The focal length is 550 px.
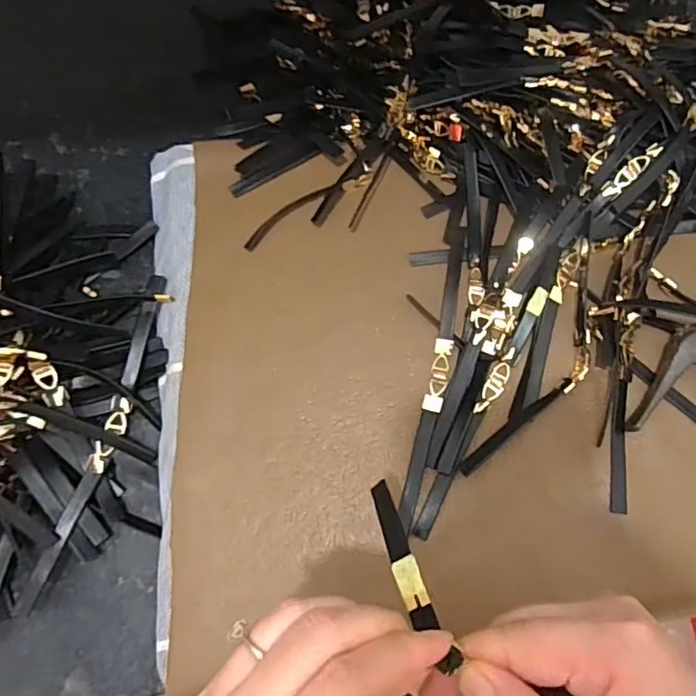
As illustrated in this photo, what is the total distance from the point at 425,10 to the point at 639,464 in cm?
37.8

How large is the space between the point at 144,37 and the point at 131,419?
0.329 m

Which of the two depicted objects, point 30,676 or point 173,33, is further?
point 173,33

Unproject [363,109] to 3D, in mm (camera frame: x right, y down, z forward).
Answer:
(15, -195, 441)

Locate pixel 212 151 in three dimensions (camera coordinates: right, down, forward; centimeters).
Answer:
(-10.0, -15.2, 43.7)

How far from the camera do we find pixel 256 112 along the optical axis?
46.8 cm

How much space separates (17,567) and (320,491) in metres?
0.189

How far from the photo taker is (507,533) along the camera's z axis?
1.100 ft

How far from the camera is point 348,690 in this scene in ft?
0.603

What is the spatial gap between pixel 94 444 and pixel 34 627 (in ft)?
0.361

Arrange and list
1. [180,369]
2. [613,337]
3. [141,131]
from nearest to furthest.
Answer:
1. [613,337]
2. [180,369]
3. [141,131]

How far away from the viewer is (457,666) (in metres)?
0.216

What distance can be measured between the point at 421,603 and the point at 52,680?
0.254 metres

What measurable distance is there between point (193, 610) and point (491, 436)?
0.670 feet

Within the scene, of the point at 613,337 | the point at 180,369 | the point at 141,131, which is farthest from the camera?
the point at 141,131

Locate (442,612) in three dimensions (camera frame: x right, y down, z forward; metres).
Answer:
(0.057, 0.151, 0.324)

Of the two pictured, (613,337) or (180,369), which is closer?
(613,337)

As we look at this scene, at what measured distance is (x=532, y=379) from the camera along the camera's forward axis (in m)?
0.361

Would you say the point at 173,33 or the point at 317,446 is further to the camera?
the point at 173,33

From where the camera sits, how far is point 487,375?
366 mm

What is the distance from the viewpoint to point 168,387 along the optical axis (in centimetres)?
39.6

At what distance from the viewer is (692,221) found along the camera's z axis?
375mm

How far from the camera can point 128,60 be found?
490 millimetres
